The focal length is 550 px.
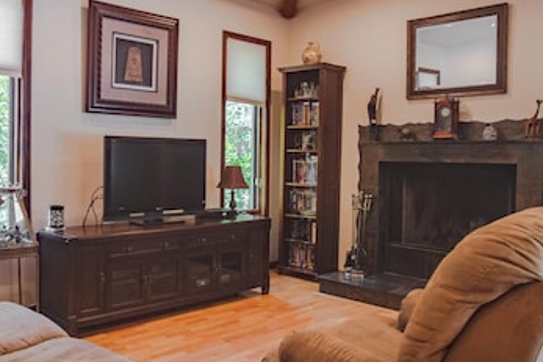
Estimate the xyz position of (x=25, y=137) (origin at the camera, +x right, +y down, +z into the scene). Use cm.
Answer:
(-190, -34, 407)

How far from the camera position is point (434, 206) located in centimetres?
543

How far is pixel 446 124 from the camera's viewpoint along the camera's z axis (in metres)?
5.08

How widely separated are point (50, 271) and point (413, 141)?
3380 millimetres

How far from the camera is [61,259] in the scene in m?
3.74

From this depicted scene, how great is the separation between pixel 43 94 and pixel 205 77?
5.66 feet

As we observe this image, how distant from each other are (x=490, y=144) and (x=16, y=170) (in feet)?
12.8

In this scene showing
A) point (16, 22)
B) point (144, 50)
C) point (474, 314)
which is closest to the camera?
point (474, 314)

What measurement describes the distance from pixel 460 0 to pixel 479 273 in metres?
4.23

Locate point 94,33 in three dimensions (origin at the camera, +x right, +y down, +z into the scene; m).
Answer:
(-1.48, -1.23, 4.42)

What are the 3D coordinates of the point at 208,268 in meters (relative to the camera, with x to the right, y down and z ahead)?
(-0.54, 0.74, 4.62)

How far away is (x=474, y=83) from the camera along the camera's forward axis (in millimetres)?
5041

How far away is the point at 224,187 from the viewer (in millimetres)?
4979

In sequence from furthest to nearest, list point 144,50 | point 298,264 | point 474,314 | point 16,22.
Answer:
point 298,264
point 144,50
point 16,22
point 474,314

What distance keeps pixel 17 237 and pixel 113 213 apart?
2.47ft

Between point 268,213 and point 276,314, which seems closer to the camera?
point 276,314

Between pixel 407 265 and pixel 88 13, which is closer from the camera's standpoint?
pixel 88 13

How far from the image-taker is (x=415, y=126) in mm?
5373

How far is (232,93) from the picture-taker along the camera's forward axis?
5.71 metres

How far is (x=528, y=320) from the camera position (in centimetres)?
146

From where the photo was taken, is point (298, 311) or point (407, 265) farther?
point (407, 265)

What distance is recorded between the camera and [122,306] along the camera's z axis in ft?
13.1

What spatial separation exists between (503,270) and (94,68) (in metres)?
3.79
